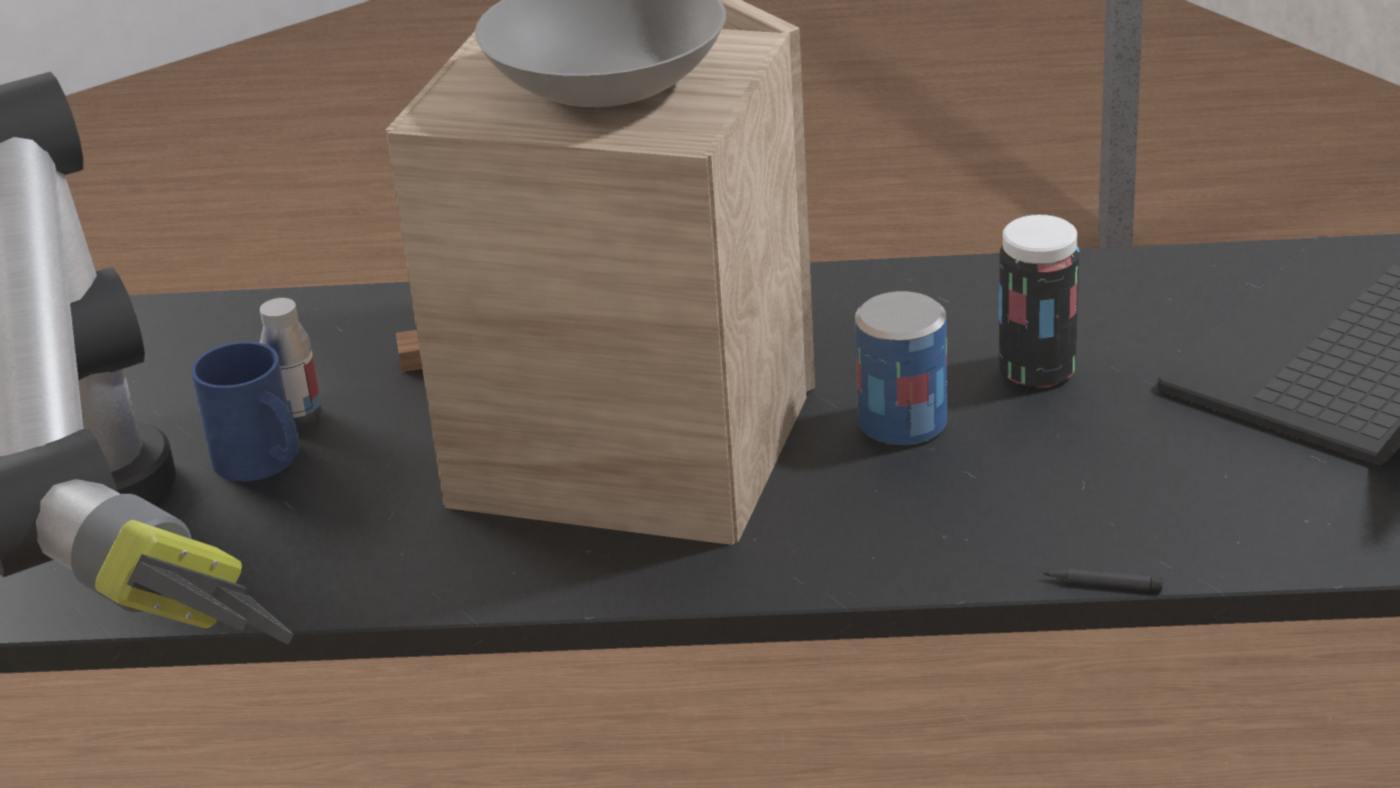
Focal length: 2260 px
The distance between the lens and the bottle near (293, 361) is 1.92 m.
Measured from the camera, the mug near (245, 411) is 1.86 m away.
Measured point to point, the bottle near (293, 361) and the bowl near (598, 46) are 0.40 m apart.
